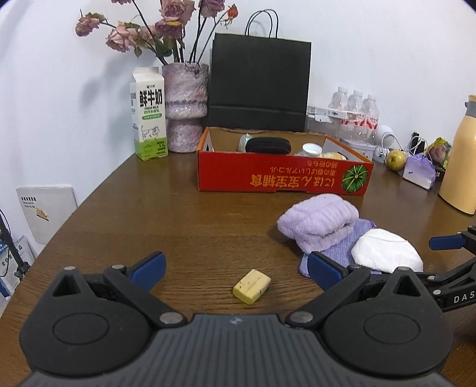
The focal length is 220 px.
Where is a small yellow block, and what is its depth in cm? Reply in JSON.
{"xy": [252, 286], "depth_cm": 18.7}
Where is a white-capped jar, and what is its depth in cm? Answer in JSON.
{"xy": [311, 148], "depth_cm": 42.6}
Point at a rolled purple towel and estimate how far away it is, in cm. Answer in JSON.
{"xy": [318, 222], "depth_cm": 21.6}
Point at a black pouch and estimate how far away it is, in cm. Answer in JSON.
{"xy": [268, 145], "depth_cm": 33.1}
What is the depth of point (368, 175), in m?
0.37
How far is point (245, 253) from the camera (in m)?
0.24
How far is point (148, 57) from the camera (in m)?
0.54
